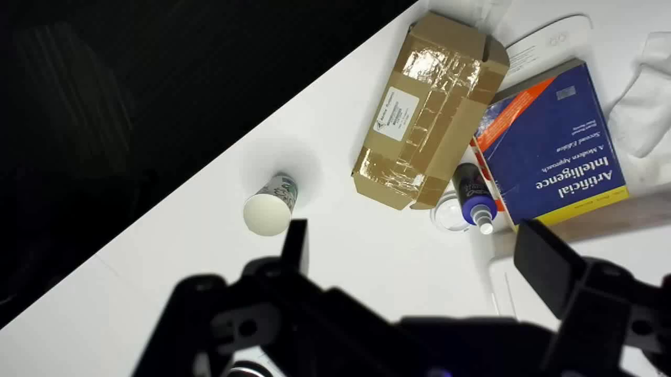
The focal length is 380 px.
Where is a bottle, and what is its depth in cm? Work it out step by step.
Pixel: (476, 200)
Edges: (461, 206), (489, 192)
Apparent span = √((489 − 461)² + (206 − 192)²) = 31 px
Real span ≈ 4.9 cm
Distance from the camera = focal length × real span / apparent span = 380 × 4.9 / 31 = 60.1 cm
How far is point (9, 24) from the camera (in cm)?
152.4
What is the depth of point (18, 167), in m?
1.795
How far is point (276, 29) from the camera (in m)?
1.375
